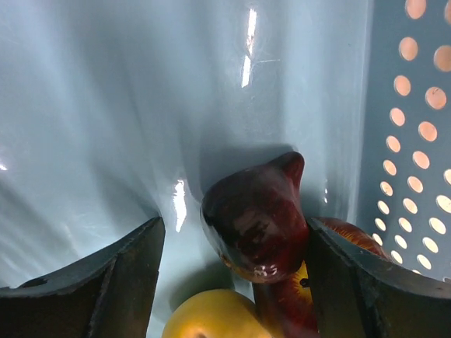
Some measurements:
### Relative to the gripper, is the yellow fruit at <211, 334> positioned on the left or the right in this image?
Left.

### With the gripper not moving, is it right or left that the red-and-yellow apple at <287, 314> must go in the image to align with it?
Left.

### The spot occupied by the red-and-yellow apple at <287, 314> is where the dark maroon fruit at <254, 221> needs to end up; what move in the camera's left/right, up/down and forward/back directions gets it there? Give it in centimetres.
Right: 1.8 cm, down: 4.7 cm and forward: 2.7 cm.

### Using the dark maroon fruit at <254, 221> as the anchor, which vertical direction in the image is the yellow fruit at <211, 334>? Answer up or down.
Down.

